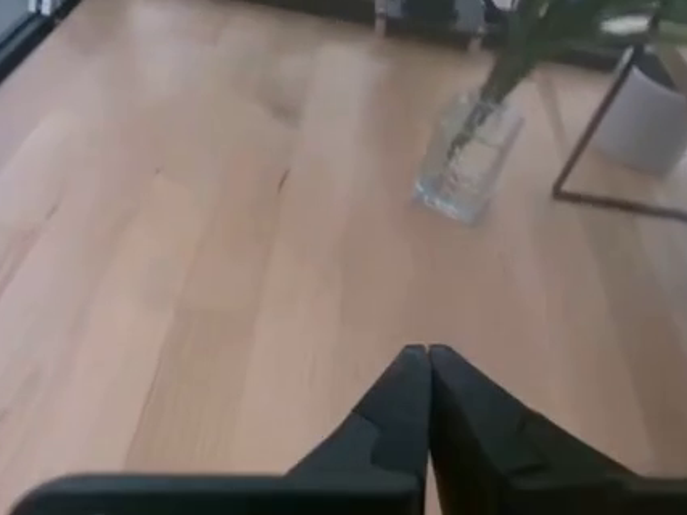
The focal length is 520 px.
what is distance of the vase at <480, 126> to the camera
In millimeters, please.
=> about 353 mm
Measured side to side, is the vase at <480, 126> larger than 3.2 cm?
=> yes
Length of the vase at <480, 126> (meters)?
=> about 0.086 m
